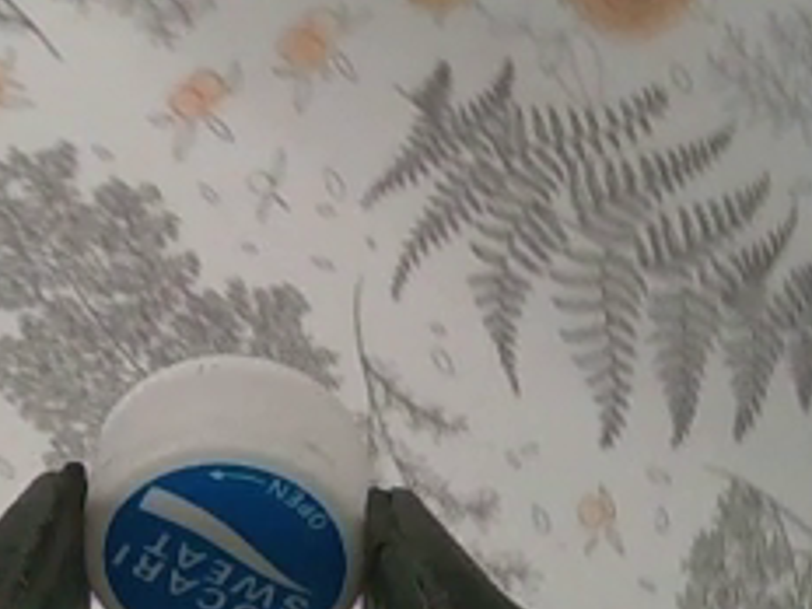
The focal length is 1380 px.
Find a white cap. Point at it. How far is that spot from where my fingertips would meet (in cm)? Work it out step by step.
Where the fingertips would meet: at (232, 511), depth ≈ 14.9 cm
White cap: at (229, 481), depth ≈ 13.1 cm
Forward = object depth − fingertip depth = 13.1 − 14.9 = -1.8 cm
Right of the fingertips ≈ 0.0 cm
Down from the fingertips ≈ -0.5 cm
Distance = √(forward² + right² + down²) = √((-1.8)² + 0.0² + (-0.5)²) = 1.9 cm
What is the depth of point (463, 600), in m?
0.106
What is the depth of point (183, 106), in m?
0.400
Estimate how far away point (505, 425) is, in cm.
38.7
